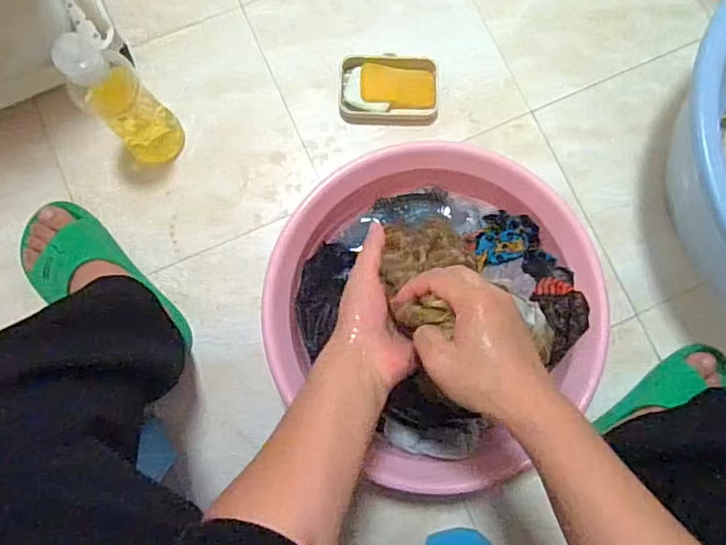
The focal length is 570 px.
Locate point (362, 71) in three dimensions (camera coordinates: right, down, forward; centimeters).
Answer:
(0.0, -26.6, 73.3)

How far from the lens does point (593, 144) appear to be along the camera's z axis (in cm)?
75.2

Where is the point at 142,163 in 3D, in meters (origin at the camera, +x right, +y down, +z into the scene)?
(-0.285, -0.144, 0.743)

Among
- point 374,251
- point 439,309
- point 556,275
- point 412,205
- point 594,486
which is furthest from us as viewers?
point 412,205

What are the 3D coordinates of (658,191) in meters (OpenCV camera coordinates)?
(0.389, -0.108, 0.732)

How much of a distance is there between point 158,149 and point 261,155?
0.13 metres

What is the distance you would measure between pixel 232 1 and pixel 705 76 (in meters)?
0.60

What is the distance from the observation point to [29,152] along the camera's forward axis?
2.452ft

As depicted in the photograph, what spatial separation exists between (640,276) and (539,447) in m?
0.46

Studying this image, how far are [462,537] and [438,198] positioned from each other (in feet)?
1.31

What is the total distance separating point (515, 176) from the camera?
0.61 metres

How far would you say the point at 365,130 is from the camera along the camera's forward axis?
2.467 feet

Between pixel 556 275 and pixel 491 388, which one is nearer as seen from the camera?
pixel 491 388

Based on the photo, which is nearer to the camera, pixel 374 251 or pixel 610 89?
pixel 374 251

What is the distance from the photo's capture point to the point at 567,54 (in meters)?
0.77

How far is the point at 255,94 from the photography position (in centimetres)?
75.6

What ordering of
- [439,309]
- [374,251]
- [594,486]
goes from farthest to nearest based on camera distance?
[374,251] → [439,309] → [594,486]

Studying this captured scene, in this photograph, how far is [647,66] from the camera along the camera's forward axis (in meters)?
0.77

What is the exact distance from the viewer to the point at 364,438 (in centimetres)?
39.9

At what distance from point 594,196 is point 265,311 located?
0.46 m

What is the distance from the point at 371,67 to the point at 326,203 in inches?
9.41

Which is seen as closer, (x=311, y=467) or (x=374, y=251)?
(x=311, y=467)

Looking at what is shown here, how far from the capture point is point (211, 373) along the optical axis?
71.7cm
